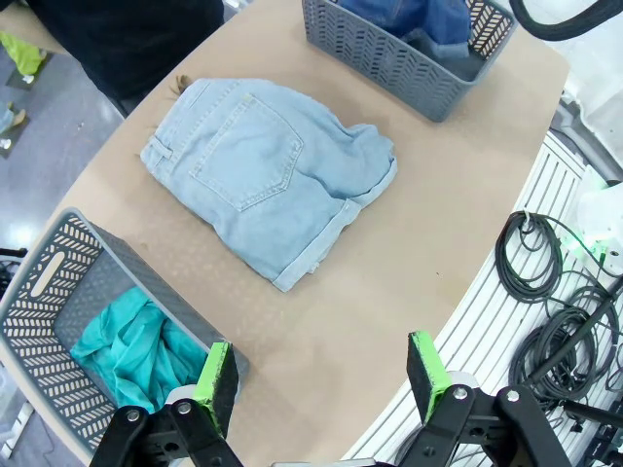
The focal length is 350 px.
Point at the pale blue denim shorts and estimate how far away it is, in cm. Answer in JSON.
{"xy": [256, 156], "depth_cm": 41.7}
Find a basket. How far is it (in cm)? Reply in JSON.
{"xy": [431, 87], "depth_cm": 44.6}
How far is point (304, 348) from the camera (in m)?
0.45
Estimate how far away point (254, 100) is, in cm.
43.1
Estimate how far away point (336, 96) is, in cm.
52.4
